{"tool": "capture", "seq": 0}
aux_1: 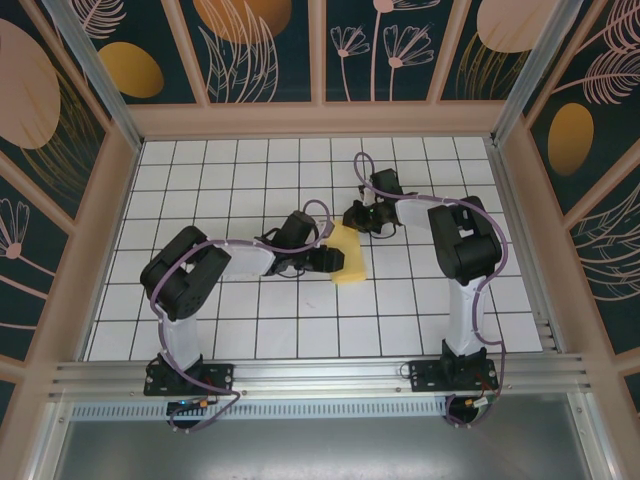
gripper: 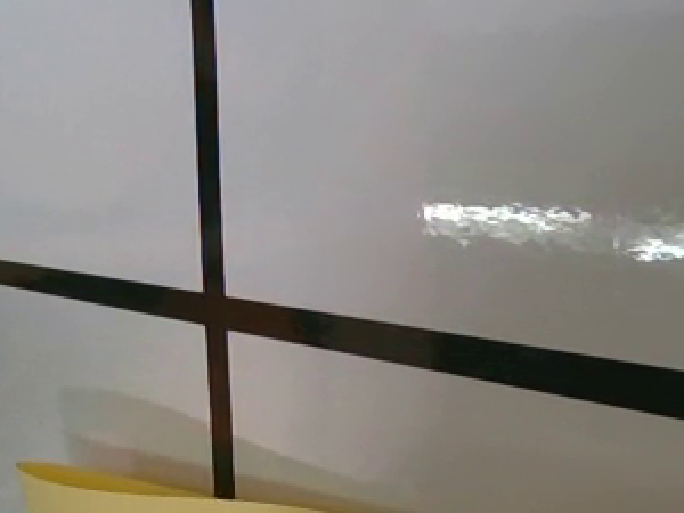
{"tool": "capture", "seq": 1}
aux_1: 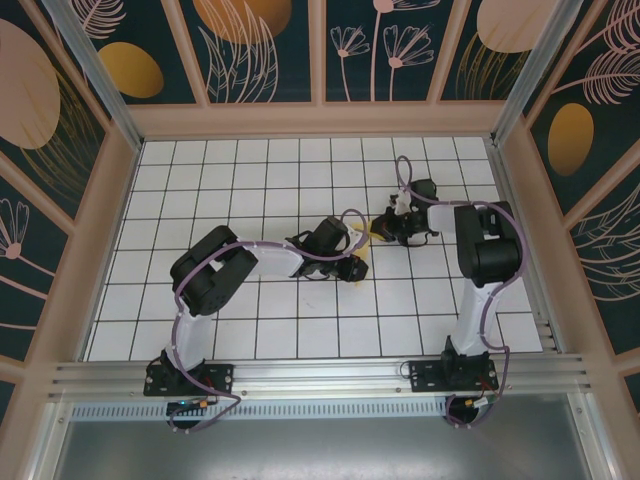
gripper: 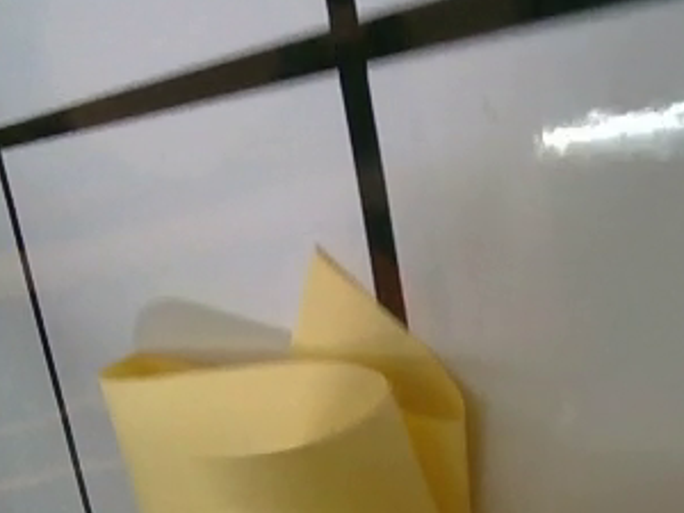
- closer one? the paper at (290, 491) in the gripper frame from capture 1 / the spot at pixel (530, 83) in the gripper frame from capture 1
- The nearer one is the spot at pixel (530, 83) in the gripper frame from capture 1.
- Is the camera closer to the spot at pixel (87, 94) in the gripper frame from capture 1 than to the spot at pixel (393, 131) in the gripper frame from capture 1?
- No
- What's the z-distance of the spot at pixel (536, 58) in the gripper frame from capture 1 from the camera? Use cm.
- Close to 6.4 cm.
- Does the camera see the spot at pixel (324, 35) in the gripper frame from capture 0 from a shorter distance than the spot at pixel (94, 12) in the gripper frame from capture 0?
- Yes
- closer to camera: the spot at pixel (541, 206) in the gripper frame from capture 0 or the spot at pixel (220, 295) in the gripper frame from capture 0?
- The spot at pixel (541, 206) in the gripper frame from capture 0, it seems.
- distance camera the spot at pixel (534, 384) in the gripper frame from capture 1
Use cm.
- Its depth is about 7.1 cm.
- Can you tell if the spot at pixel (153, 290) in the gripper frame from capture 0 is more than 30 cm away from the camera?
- No
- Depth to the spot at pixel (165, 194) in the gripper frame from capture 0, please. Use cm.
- Looks like 11.1 cm.
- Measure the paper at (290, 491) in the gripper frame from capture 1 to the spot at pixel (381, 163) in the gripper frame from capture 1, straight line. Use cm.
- Close to 3.9 cm.
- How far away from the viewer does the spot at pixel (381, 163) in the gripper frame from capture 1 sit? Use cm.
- Maybe 7.9 cm.
